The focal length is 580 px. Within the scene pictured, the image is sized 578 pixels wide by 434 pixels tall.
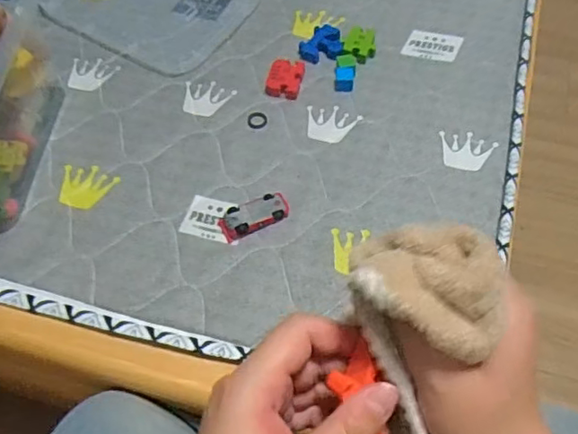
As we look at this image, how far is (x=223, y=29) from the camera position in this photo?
76.0 centimetres

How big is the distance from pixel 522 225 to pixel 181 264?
76.5 centimetres

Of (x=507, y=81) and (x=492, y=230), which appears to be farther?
(x=507, y=81)

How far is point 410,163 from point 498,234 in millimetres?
122

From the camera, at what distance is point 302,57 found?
28.64 inches

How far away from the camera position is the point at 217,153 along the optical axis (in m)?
0.66

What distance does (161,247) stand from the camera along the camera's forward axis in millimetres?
607

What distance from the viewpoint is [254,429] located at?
0.24 metres

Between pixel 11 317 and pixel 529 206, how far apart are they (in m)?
0.93

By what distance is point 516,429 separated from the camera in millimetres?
237

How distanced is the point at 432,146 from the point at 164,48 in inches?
14.18

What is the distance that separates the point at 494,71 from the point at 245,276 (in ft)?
1.30

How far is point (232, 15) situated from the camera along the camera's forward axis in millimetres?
770

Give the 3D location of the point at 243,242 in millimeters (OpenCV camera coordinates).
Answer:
(-47, 27, 604)

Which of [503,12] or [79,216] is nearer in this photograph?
[79,216]

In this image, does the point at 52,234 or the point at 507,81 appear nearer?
the point at 52,234

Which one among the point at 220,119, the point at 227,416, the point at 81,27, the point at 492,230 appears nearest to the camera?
the point at 227,416

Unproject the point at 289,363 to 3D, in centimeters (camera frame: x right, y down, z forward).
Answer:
(0.0, 6.3, 24.8)

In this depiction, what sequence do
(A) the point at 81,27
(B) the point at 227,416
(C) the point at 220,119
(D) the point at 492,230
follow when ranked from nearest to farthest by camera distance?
(B) the point at 227,416
(D) the point at 492,230
(C) the point at 220,119
(A) the point at 81,27

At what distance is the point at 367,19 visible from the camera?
76.5 cm

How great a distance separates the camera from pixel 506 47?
0.72 meters

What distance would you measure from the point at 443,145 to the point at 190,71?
323 millimetres

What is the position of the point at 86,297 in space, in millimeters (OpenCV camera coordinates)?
(-202, 80, 577)
